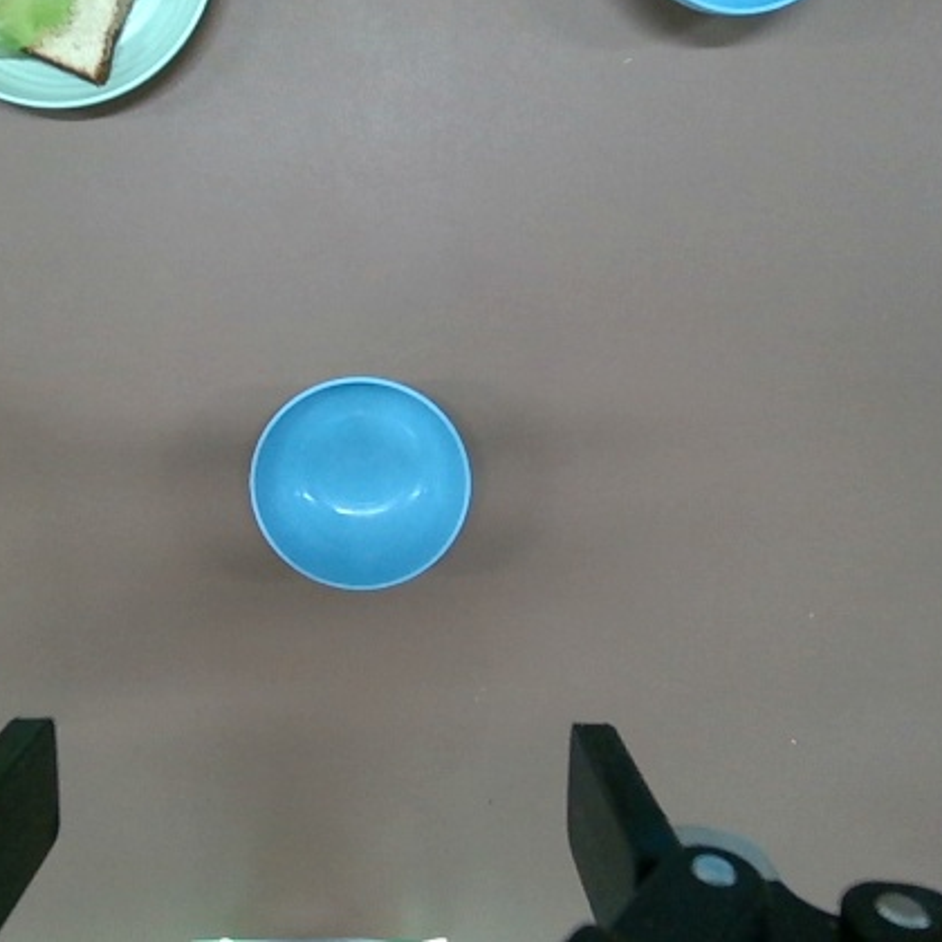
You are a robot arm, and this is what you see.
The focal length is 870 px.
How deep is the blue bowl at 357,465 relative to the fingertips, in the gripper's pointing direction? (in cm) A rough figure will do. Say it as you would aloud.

forty-one centimetres

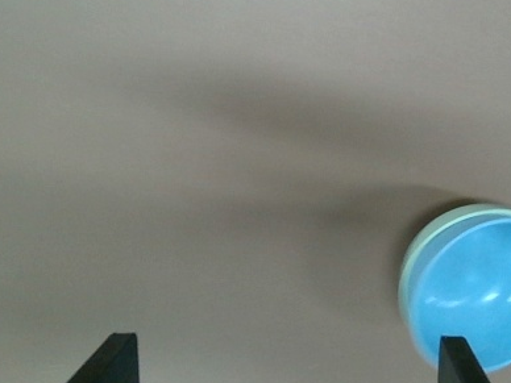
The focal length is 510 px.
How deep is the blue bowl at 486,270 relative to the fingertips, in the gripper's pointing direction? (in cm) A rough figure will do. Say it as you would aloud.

twenty-eight centimetres

